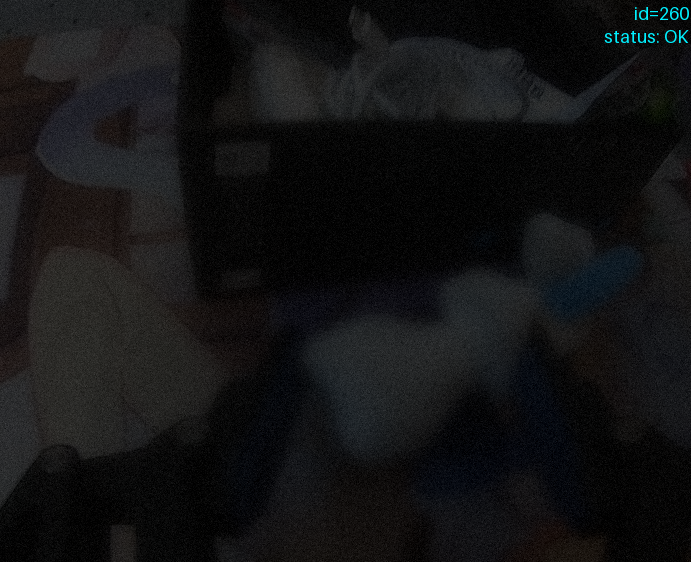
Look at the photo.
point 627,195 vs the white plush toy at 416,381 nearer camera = white plush toy at 416,381
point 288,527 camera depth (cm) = 12.6
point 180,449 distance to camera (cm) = 7.9
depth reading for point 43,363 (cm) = 13.6
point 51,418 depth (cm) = 12.7
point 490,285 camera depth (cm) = 12.7
